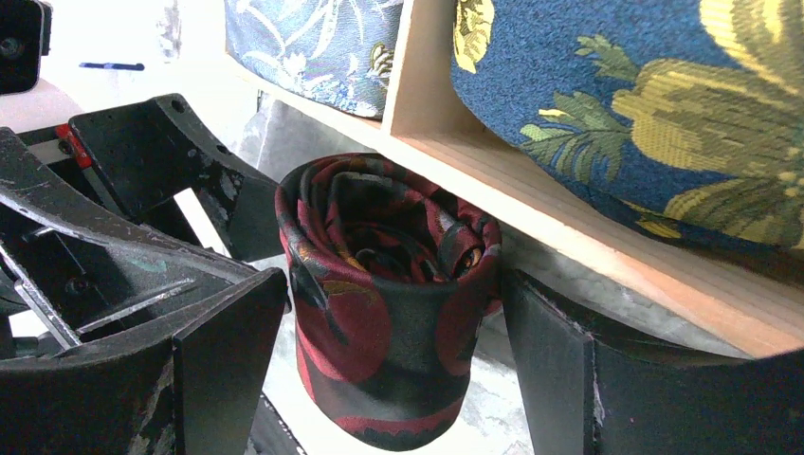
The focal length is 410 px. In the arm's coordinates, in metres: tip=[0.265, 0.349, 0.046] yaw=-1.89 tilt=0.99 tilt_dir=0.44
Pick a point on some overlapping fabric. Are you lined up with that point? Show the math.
Overlapping fabric: at (392, 245)
Going straight down, the gripper lands at: (393, 277)
Gap right in the image ≈ -0.002 m
Gap up in the image ≈ 0.011 m
Image right, in the arm's axes = (cos(yaw), sin(yaw)) = (cos(-1.89), sin(-1.89)) = (-0.314, -0.949)
Image up, in the arm's axes = (-sin(yaw), cos(yaw)) = (0.949, -0.314)
Move = gap right × image right + gap up × image up = -0.002 × (-0.314, -0.949) + 0.011 × (0.949, -0.314) = (0.011, -0.002) m
Target = tip + move = (0.265, 0.349) + (0.011, -0.002) = (0.276, 0.347) m
Distance to move = √(0.011² + (-0.002)²) = 0.011 m
Lined up (within 0.02 m)? 0.011 < 0.02, so yes
